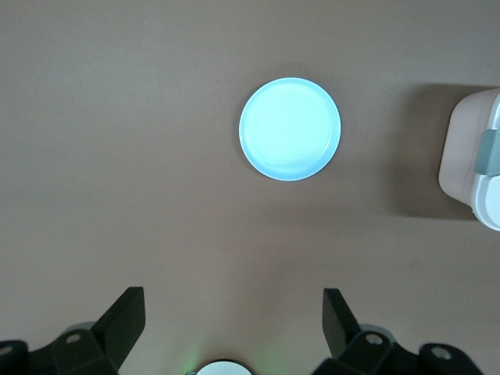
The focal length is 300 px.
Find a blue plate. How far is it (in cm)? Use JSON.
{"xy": [291, 117], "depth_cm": 56.0}
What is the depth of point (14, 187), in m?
0.591
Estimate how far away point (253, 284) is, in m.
0.642
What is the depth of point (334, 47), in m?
0.536
